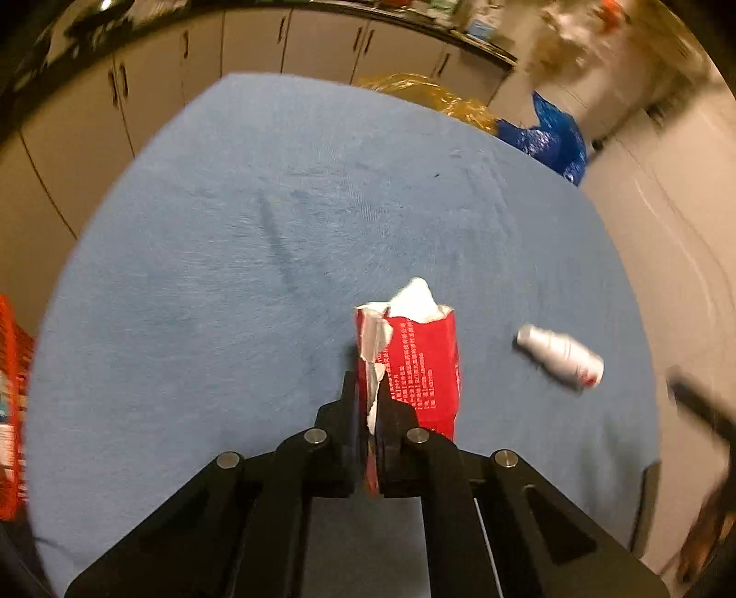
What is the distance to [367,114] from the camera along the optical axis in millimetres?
284

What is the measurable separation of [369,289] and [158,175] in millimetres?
205

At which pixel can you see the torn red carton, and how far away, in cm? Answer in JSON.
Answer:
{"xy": [414, 364], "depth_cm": 13.1}

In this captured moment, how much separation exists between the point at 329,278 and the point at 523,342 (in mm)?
148

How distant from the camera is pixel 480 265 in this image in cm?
22.0

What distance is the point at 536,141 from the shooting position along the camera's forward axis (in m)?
0.538

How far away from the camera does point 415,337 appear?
132 millimetres

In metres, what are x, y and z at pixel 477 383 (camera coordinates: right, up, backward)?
(0.074, -0.051, -0.173)

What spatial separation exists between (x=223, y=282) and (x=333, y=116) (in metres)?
0.230

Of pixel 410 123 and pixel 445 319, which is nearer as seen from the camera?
pixel 445 319

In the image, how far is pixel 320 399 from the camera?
0.469ft

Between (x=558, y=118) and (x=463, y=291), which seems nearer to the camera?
(x=463, y=291)

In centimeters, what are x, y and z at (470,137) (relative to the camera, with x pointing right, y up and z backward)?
(15.0, 24.2, -33.3)

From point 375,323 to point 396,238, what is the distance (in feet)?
0.325

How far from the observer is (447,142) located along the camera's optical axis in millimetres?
302

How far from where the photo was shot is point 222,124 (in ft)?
0.709

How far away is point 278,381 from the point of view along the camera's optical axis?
0.461ft

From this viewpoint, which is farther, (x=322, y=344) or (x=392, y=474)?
(x=322, y=344)
